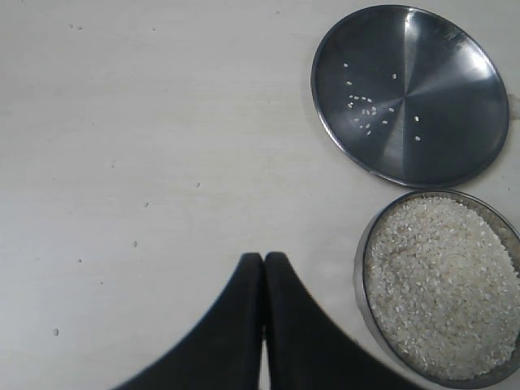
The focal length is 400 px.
**Question:** Distance from the jaw tips to the bowl seen at x=509, y=237 along the approach axis?
[A] 7.1 in [B] 1.7 in [C] 0.9 in [D] 3.5 in
**Answer:** A

**Question:** Check whether the bowl seen at x=509, y=237 lies right of the TCP.
[A] Yes [B] No
**Answer:** A

